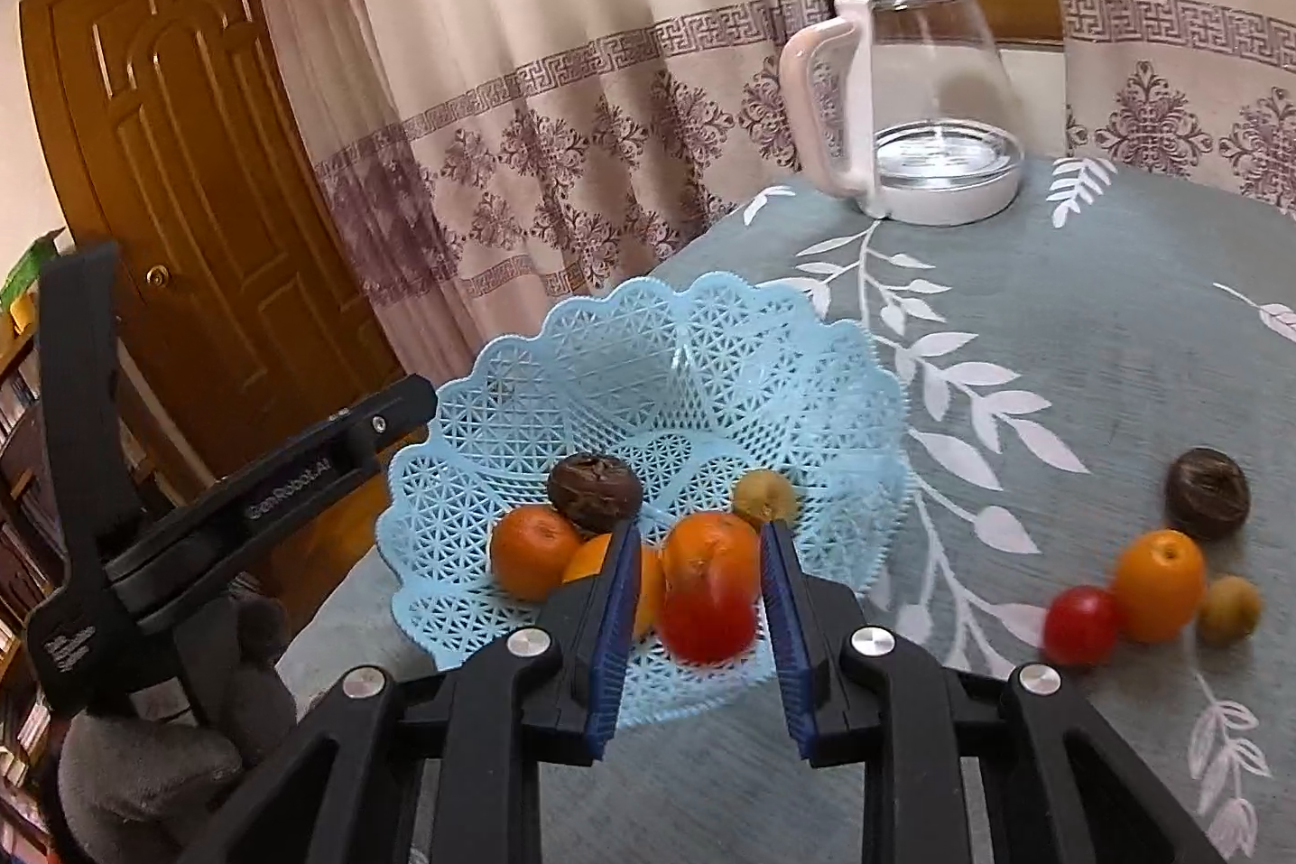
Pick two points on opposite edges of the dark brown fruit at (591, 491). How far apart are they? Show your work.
Real size ≈ 3.5 cm
Opposite edges: (557, 509), (632, 472)
Size in pixels = √((632 - 557)² + (509 - 472)²) = 84 px
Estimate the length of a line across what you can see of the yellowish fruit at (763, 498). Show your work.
Real size ≈ 2.5 cm
Opposite edges: (732, 503), (795, 493)
Size in pixels = √((795 - 732)² + (503 - 493)²) = 64 px
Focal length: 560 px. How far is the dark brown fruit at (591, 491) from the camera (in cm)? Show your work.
Distance = focal length × real size / size in pixels = 560 × 3.5 / 84 = 23.3 cm
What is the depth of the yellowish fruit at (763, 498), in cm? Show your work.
Distance = focal length × real size / size in pixels = 560 × 2.5 / 64 = 21.9 cm
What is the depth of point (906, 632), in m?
0.174
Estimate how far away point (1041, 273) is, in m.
0.294
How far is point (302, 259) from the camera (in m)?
1.333
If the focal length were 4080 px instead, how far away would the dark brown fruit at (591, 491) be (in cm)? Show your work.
Distance = focal length × real size / size in pixels = 4080 × 3.5 / 84 = 170.0 cm
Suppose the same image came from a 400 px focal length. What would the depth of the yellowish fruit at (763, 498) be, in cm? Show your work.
Distance = focal length × real size / size in pixels = 400 × 2.5 / 64 = 15.6 cm
